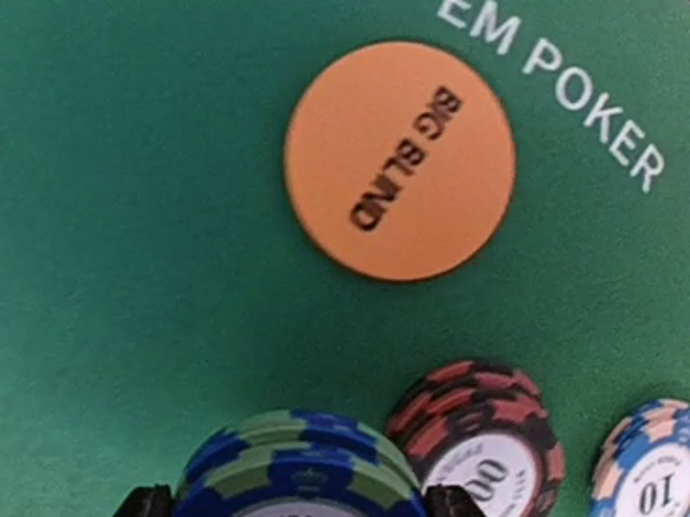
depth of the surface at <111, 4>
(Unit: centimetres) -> Roughly 11.4 centimeters.
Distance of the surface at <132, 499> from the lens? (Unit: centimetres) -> Maybe 8.8 centimeters.
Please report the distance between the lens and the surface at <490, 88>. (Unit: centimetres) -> It's roughly 13.5 centimeters from the lens.
